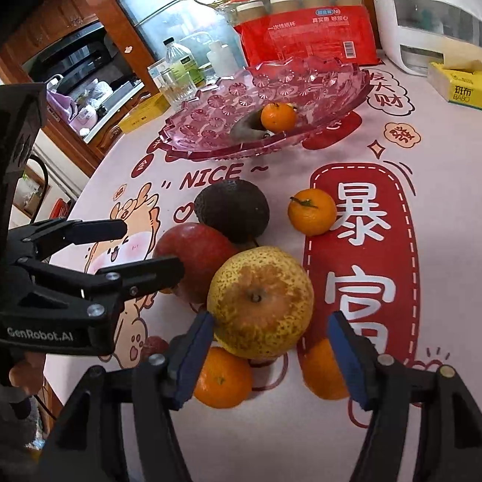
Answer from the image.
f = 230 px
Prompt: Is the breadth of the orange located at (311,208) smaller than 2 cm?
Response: no

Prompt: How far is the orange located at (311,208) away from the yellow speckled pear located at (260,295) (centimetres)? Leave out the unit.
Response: 8.1

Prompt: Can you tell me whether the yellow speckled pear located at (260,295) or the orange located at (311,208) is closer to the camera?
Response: yellow speckled pear

